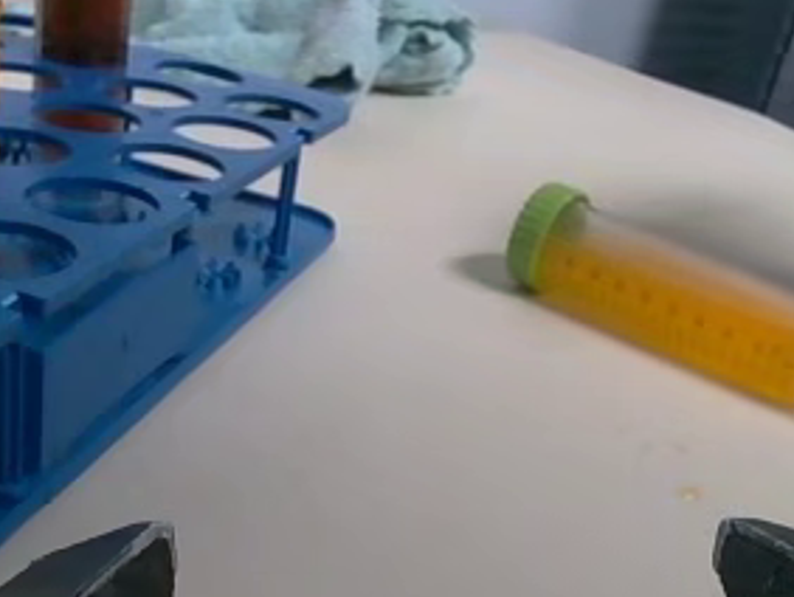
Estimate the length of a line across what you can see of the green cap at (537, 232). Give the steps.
Actual size ~ 3.0 cm
Opposite edges: (513, 271), (566, 188)
Apparent size = sqrt((566 - 513)**2 + (271 - 188)**2) = 98 px
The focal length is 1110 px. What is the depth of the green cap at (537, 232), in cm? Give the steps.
Distance = focal length * actual size / apparent size = 1110 * 3.0 / 98 = 34.0 cm
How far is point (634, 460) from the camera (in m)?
0.27
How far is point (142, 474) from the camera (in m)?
0.23
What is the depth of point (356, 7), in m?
0.51
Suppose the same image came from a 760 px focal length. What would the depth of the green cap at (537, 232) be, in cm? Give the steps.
Distance = focal length * actual size / apparent size = 760 * 3.0 / 98 = 23.3 cm
